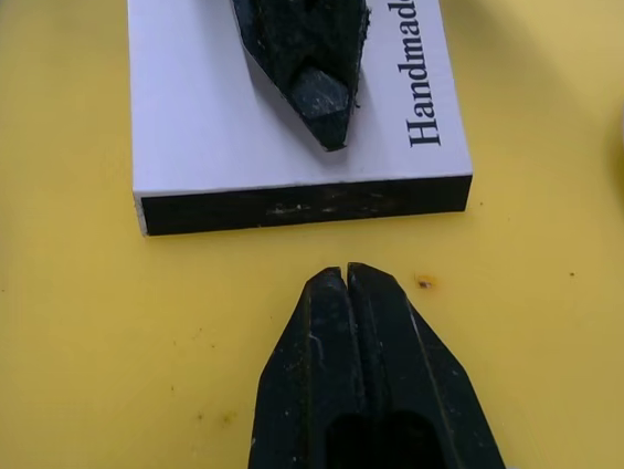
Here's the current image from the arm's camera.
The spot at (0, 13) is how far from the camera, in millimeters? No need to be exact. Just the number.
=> 142
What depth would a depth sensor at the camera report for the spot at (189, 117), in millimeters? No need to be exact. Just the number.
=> 104
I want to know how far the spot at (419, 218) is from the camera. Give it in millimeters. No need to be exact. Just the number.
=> 118
